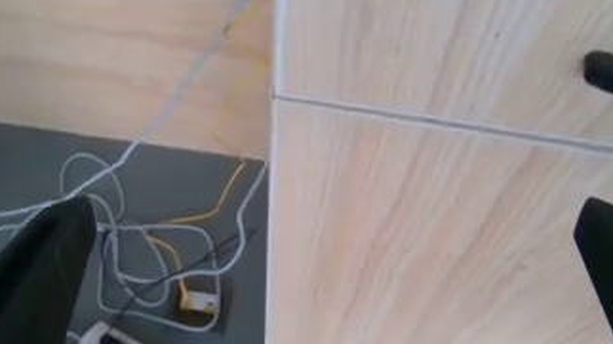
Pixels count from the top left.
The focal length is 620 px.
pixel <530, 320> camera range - 66.6 cm
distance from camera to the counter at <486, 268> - 58.4 cm
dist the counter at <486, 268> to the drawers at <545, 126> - 20.7 cm
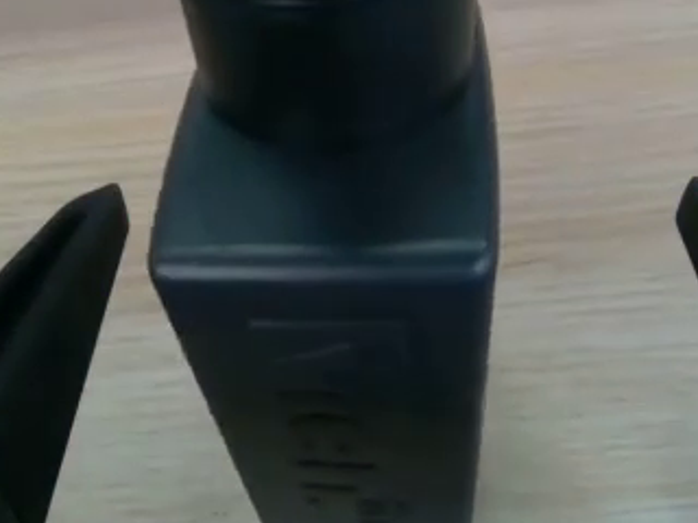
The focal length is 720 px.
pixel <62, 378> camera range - 9.6 cm
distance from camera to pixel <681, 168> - 21.2 cm
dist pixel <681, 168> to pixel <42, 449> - 19.1 cm
